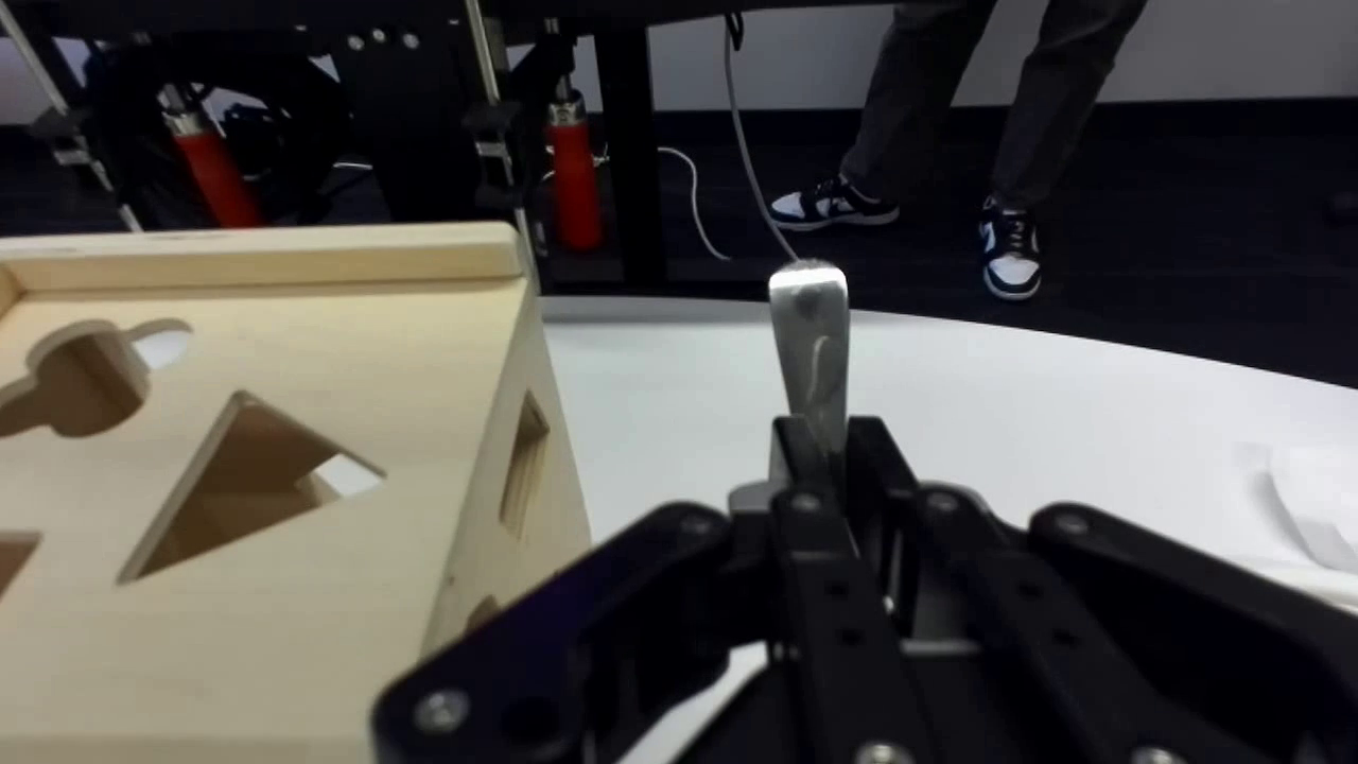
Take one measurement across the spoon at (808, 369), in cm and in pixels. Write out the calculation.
True size ≈ 1.5 cm
Opposite edges: (783, 372), (847, 367)
Size in the image = √((847 - 783)² + (372 - 367)²) = 64 px
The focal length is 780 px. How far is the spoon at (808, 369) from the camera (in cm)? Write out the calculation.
Depth = focal length × true size / size in the image = 780 × 1.5 / 64 = 18.3 cm
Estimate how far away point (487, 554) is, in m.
0.164
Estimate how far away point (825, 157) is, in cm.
199.3
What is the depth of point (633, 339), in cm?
37.3
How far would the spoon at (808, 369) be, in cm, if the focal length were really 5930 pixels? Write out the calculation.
Depth = focal length × true size / size in the image = 5930 × 1.5 / 64 = 139.0 cm
